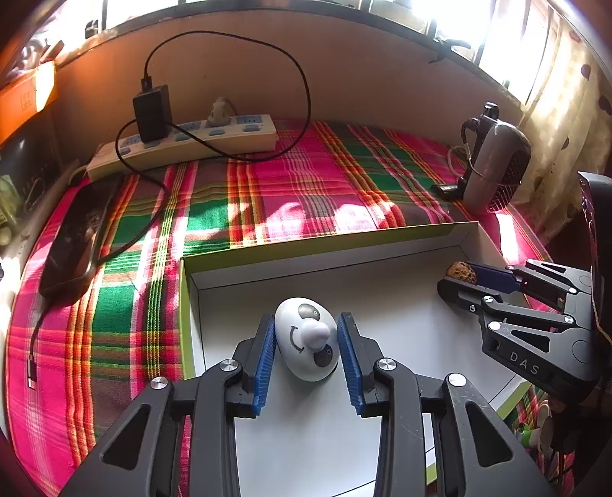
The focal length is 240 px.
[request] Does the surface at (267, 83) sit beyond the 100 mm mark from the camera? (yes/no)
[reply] yes
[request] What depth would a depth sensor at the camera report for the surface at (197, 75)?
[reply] 243 mm from the camera.
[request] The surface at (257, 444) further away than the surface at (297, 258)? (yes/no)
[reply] no
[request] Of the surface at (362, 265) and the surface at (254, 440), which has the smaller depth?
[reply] The surface at (254, 440), it seems.
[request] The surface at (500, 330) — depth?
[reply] Its depth is about 90 mm.
